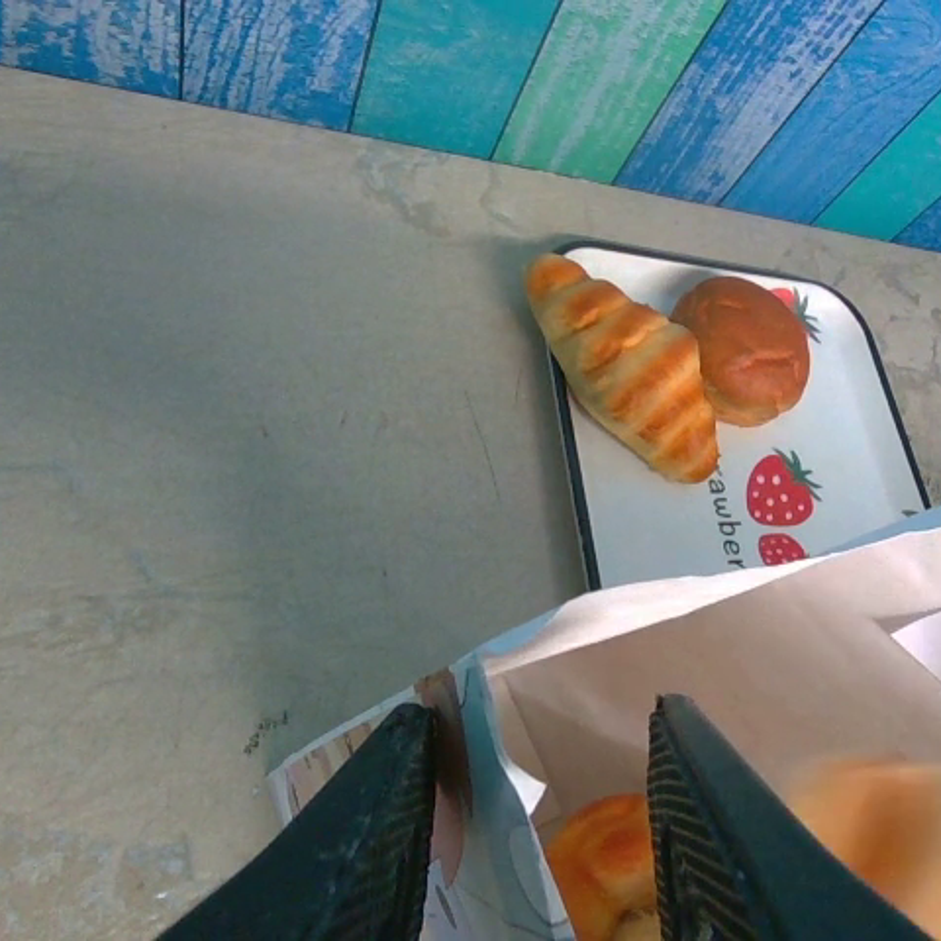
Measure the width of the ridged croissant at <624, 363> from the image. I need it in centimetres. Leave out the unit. 6.7
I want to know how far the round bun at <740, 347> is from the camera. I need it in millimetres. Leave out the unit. 446
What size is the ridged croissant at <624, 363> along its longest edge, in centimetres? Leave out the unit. 13.6
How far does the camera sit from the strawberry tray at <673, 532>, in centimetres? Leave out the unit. 43.0
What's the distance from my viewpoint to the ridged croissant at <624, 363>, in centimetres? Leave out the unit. 39.9
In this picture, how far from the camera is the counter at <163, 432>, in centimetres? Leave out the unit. 34.1
